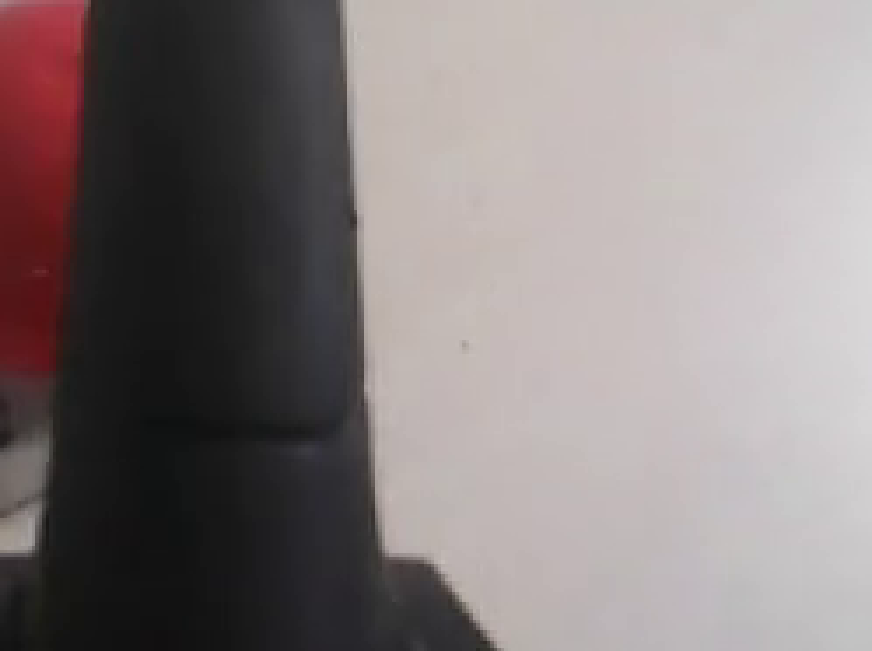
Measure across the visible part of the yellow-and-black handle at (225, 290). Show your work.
True size: about 1.6 cm
Edges: (68, 290), (355, 290)
Size in pixels = 355 - 68 = 287 px
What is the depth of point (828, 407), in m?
0.40
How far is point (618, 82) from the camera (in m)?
0.45
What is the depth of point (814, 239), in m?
0.43
